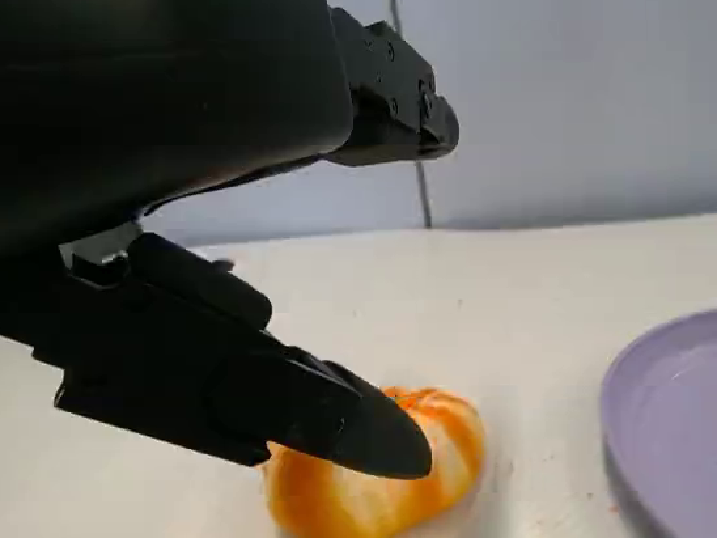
Estimate the camera's range to the surface at (558, 491).
(A) 0.13 metres
(B) 0.24 metres
B
Is the surface at (554, 462) farther from the camera than the surface at (425, 34)?
(A) Yes
(B) No
B
camera to the surface at (395, 190) distance pls
(A) 0.24 metres
(B) 0.56 metres
(C) 0.37 metres
B
I'd like to know the distance between the surface at (554, 462) and the surface at (425, 34).
(A) 0.38 metres
(B) 0.25 metres
A
